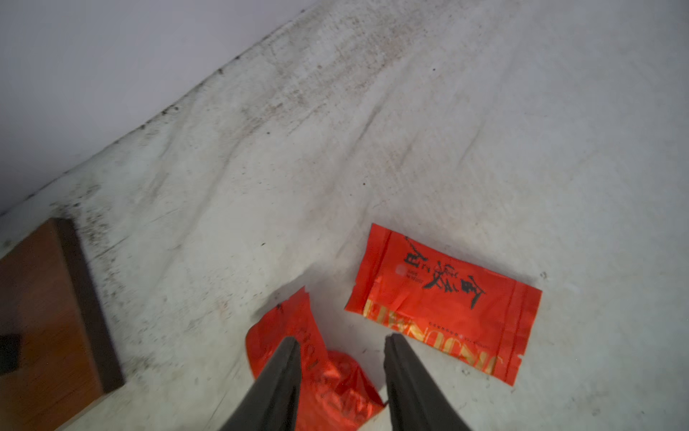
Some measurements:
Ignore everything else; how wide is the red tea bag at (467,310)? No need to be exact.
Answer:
51 mm
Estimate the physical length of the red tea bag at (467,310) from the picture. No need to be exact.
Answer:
105 mm
